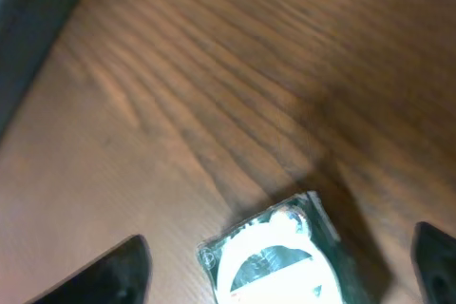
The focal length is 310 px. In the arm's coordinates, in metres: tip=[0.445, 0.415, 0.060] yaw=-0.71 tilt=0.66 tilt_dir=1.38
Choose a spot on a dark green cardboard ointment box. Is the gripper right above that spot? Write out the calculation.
Dark green cardboard ointment box: at (277, 263)
Going straight down, the gripper lands at: (304, 239)
Error right in the image ≈ -0.012 m
Error up in the image ≈ -0.010 m
Image right, in the arm's axes = (cos(yaw), sin(yaw)) = (cos(-0.71), sin(-0.71)) = (0.758, -0.652)
Image up, in the arm's axes = (-sin(yaw), cos(yaw)) = (0.652, 0.758)
Move = error right · image right + error up · image up = -0.012 · (0.758, -0.652) + (-0.010) · (0.652, 0.758) = (-0.016, 0.000) m
New position = tip + move = (0.445, 0.415) + (-0.016, 0.000) = (0.429, 0.415) m
Distance to move = √((-0.016)² + 0.000²) = 0.016 m
Lined up (within 0.02 m)? 0.016 < 0.02, so yes
